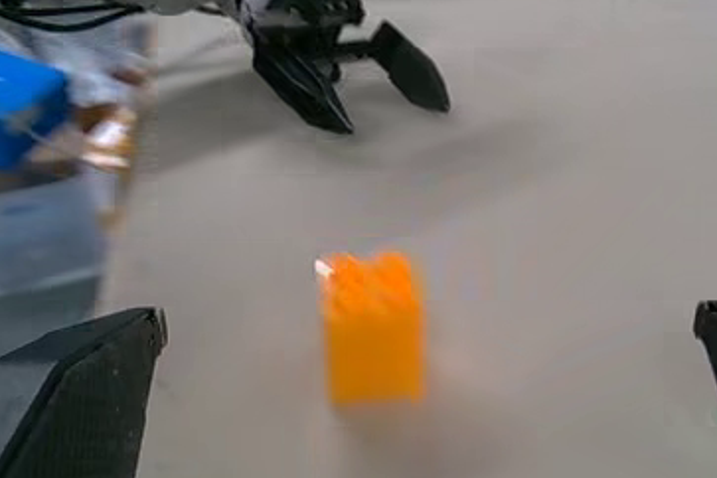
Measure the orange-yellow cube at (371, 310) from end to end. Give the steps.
Real span ≈ 4.7 cm
Endpoints: (368, 261), (378, 399)
Span in the image = √((378 − 368)² + (399 − 261)²) = 138 px
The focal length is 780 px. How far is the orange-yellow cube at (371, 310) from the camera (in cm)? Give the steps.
Depth = focal length × real span / span in the image = 780 × 4.7 / 138 = 26.6 cm
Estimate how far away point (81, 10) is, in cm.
43.6
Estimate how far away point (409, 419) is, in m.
0.259
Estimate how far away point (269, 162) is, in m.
0.421
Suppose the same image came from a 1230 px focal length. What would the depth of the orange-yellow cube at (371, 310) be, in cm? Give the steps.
Depth = focal length × real span / span in the image = 1230 × 4.7 / 138 = 41.9 cm
